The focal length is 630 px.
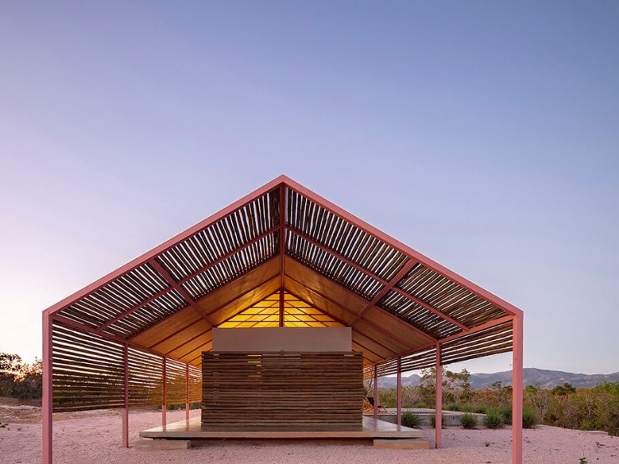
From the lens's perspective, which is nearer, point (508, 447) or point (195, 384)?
point (508, 447)

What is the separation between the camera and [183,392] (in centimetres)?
1981

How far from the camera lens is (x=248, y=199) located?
921 centimetres

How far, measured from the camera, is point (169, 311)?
12410mm

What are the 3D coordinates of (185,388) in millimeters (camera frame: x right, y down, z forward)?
(-3920, 4963, 19874)

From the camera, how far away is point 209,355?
48.3 feet

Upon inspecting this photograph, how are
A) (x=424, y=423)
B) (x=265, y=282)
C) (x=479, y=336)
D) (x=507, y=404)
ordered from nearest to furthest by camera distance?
(x=479, y=336) < (x=265, y=282) < (x=424, y=423) < (x=507, y=404)

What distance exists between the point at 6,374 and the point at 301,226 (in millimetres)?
27617

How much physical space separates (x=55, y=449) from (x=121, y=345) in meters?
3.18

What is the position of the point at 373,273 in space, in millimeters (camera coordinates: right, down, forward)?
(1097, 725, 11037)

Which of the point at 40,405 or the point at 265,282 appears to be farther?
the point at 40,405

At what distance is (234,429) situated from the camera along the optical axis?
527 inches

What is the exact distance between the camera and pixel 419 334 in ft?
40.3

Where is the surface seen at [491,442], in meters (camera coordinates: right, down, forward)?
(4.02, 4.68, 14.21)

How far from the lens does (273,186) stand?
30.2 ft

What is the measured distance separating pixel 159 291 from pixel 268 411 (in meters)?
5.04

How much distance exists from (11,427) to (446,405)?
52.7 ft

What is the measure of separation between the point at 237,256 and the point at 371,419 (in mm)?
8652

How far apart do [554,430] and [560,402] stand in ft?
14.2

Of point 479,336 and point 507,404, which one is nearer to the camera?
point 479,336

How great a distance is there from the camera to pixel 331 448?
41.1ft

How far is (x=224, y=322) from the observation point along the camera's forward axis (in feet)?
53.3

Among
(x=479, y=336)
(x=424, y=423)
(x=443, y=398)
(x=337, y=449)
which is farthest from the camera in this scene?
(x=443, y=398)
